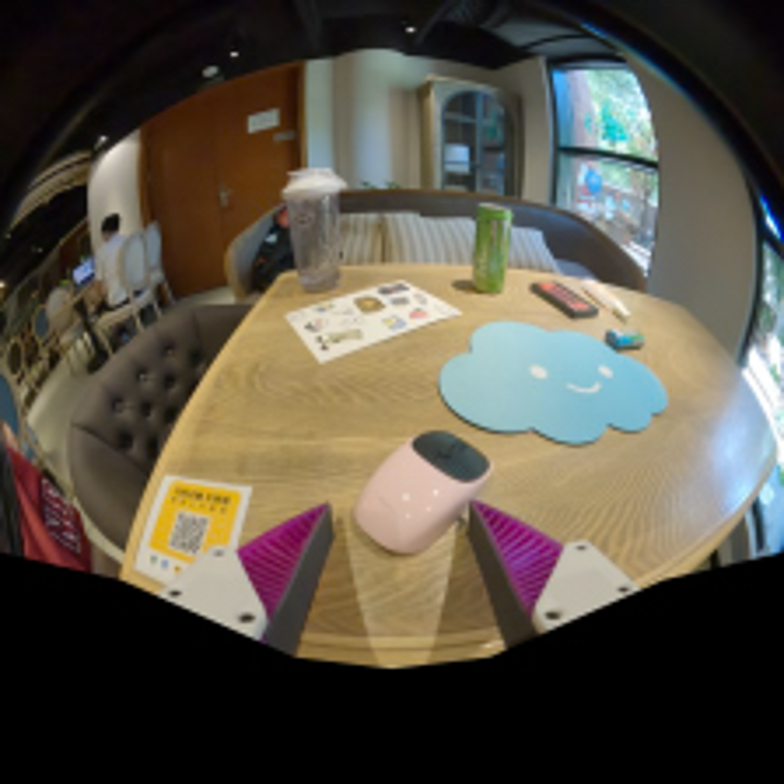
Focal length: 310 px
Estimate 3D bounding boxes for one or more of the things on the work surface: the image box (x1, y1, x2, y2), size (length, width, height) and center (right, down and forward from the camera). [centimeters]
- pink computer mouse: [354, 430, 490, 553], [9.3, 5.6, 3.4], [2.2, 6.7, 19.5] cm

